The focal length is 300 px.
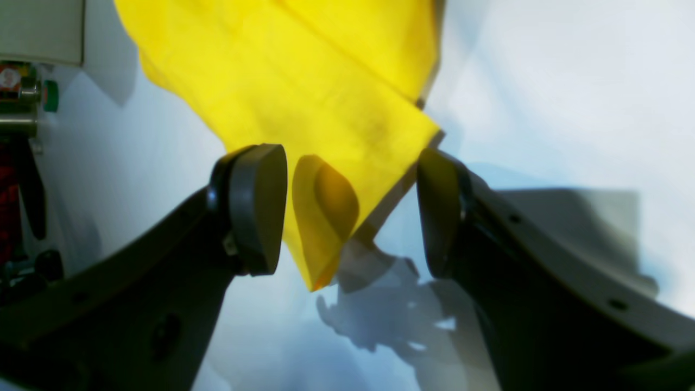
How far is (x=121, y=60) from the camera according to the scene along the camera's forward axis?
332 mm

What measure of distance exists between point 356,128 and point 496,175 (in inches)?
2.57

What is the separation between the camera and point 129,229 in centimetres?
35.7

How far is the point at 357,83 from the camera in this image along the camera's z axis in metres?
0.14

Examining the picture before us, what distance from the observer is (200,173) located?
0.834 ft

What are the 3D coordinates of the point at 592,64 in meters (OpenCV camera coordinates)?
(0.087, -0.047, 0.104)

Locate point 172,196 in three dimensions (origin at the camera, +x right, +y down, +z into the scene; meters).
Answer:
(-0.170, 0.000, 0.287)

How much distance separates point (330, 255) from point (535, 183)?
0.329 feet

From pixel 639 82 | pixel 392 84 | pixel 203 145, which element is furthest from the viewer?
pixel 203 145

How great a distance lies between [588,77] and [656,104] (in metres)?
0.02

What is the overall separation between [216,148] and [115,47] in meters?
0.23

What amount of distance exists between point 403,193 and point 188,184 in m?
0.21

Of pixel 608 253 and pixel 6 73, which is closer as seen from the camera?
pixel 608 253

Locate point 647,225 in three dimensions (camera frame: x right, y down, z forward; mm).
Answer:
(101, 10, 99)

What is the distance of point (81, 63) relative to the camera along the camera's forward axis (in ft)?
1.35

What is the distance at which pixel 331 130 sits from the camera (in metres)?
0.15

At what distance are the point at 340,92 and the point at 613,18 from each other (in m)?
0.10

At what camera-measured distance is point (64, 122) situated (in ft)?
1.61

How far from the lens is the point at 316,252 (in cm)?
16.2

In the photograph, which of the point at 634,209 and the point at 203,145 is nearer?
the point at 634,209

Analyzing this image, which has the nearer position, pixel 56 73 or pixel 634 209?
pixel 634 209

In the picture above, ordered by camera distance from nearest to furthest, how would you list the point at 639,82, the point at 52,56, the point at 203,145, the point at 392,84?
the point at 639,82, the point at 392,84, the point at 203,145, the point at 52,56

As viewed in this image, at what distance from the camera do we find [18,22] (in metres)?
0.35
